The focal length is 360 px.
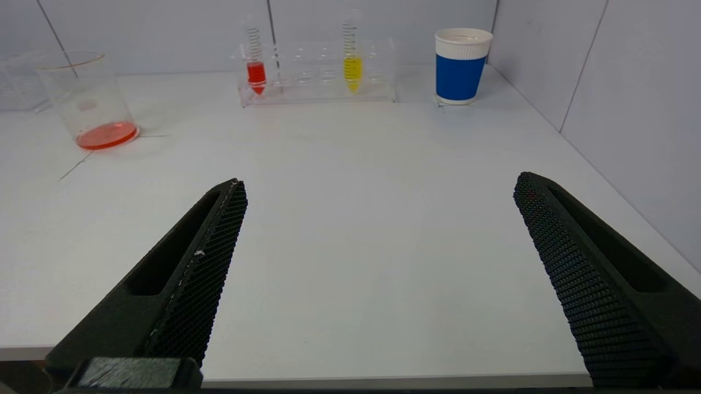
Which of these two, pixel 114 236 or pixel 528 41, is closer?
pixel 114 236

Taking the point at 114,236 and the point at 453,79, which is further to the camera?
the point at 453,79

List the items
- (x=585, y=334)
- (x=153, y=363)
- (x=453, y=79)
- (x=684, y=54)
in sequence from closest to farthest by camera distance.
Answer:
(x=153, y=363)
(x=585, y=334)
(x=684, y=54)
(x=453, y=79)

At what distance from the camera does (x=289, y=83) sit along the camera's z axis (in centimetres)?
56.5

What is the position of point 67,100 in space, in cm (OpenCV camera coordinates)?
(-33.2, -11.7, 41.1)

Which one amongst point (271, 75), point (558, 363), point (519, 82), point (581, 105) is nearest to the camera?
point (558, 363)

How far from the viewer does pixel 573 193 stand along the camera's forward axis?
0.354 metres

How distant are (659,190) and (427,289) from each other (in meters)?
0.225

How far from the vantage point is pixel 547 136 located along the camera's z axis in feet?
1.460

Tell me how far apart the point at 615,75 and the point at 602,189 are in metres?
0.114

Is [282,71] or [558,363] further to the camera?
[282,71]

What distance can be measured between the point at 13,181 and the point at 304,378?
42.3 cm

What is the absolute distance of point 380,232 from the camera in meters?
0.316

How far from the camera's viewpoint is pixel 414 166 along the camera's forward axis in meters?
0.399

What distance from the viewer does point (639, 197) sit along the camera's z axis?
1.071ft

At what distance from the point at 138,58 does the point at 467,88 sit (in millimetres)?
609

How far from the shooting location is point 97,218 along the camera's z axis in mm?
346

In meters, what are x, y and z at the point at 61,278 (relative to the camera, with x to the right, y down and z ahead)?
(-0.236, 0.062, 0.286)

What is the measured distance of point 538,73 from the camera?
49.6cm

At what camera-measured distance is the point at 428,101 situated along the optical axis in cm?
54.2

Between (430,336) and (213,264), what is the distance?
0.180 meters

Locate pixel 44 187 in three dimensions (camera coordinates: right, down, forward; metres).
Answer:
(-0.341, -0.016, 0.391)

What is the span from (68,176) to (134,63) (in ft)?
1.232
